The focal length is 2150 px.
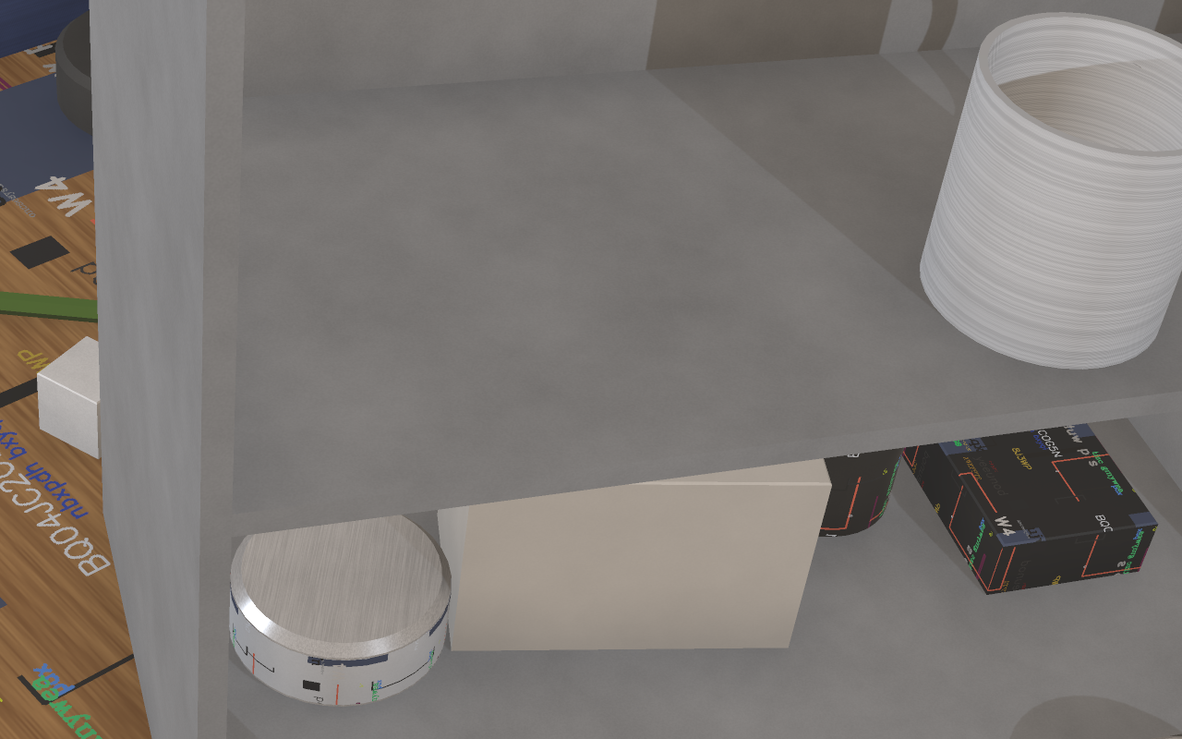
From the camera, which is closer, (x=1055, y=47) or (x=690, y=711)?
(x=1055, y=47)

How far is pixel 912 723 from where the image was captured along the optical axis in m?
0.849

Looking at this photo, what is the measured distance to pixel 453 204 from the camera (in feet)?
2.459

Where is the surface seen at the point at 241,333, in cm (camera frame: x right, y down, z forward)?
(-11.1, -1.2, 68.2)

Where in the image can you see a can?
(340, 609)

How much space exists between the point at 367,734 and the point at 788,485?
0.606 feet

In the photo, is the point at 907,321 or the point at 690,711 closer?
the point at 907,321

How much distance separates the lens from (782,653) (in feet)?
2.853

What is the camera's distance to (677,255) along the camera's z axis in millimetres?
743

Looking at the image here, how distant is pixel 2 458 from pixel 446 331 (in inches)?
11.87

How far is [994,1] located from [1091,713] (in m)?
0.290

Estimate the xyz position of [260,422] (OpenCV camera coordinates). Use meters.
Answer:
(-0.100, 0.016, 0.651)

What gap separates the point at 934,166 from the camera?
2.646 ft

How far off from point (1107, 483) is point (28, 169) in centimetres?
54.5

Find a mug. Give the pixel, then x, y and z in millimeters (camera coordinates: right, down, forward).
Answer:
(1058, 203), at (149, -53, 682)

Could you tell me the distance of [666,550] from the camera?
0.825 meters

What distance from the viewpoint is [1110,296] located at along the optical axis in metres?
0.703

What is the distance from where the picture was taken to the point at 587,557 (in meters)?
0.822

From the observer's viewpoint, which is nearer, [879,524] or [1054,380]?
[1054,380]
